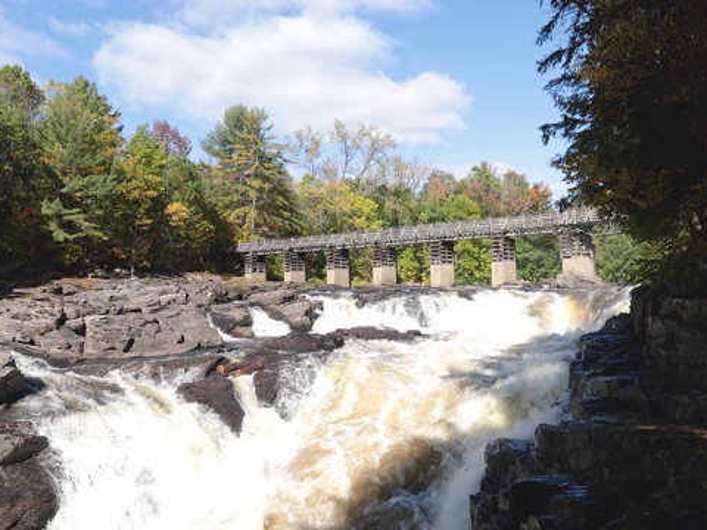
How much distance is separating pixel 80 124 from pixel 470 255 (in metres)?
38.6

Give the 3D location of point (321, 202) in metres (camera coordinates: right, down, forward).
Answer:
(-3.52, -7.16, 58.07)

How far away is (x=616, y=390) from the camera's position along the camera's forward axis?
8.71 m

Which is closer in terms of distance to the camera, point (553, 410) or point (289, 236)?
point (553, 410)

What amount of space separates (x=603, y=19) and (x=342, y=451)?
1126cm

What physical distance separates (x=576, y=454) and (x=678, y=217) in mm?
6086

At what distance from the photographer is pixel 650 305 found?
11349mm

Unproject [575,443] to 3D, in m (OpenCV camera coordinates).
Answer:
(3.26, 2.63, 7.16)

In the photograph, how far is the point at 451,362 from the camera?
16432mm

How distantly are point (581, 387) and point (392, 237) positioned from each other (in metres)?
34.3

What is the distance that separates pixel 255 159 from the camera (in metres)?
55.9

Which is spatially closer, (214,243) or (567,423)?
(567,423)

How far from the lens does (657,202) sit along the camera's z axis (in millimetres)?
9799

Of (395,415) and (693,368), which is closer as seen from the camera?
(693,368)

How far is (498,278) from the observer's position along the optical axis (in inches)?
1535

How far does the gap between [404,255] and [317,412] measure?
44.9m

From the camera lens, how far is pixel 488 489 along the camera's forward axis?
354 inches

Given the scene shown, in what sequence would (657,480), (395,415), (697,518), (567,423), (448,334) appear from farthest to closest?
1. (448,334)
2. (395,415)
3. (567,423)
4. (657,480)
5. (697,518)

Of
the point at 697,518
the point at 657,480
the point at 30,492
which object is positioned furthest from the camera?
the point at 30,492

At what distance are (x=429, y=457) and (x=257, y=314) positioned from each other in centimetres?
1690

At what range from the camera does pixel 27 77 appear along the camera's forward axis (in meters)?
54.3

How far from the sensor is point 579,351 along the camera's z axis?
13477 millimetres

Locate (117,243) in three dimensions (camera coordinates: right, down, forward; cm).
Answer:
(-1819, -165, 4056)
